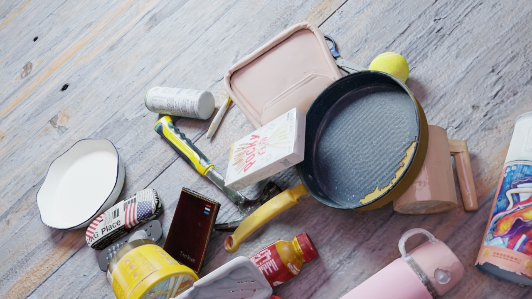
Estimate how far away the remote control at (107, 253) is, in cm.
68.9
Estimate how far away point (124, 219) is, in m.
0.693
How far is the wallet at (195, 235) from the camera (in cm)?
64.0
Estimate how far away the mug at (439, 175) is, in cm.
52.7
